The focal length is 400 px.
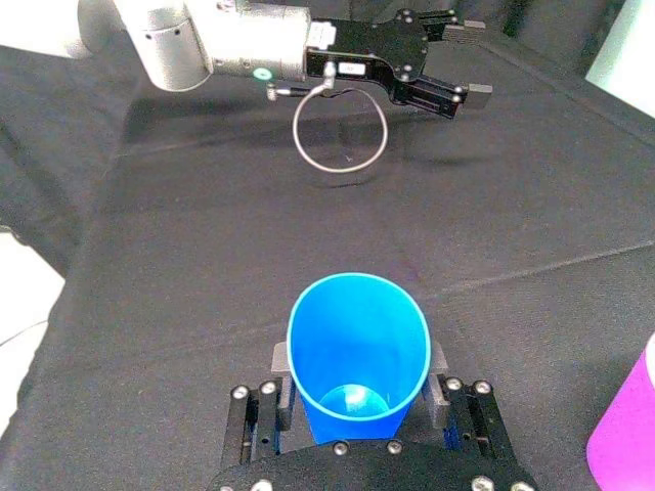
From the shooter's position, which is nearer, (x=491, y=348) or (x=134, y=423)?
(x=134, y=423)

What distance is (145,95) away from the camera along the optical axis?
1.774 ft

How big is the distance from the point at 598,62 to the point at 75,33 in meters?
0.931

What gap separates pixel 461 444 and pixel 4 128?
1.159 m

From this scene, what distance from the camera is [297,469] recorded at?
0.116m

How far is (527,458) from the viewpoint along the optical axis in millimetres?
201

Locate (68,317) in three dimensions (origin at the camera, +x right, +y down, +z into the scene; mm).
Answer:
(-182, 45, 276)

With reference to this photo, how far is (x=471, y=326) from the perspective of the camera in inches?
10.24

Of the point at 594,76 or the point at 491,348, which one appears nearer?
the point at 491,348

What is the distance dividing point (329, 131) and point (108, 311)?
29.0 centimetres

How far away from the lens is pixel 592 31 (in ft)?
2.231

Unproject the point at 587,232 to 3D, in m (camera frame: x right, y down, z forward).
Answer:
(0.205, -0.015, 0.320)

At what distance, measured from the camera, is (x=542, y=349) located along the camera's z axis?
0.246m

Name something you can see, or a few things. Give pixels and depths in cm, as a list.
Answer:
- purple cup (624, 441): 16.4 cm
- blue cup (357, 353): 20.5 cm

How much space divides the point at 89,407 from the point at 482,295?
255 mm

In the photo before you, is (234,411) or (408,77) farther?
(408,77)

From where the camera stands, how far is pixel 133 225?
0.345 m

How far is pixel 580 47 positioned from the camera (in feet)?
2.302
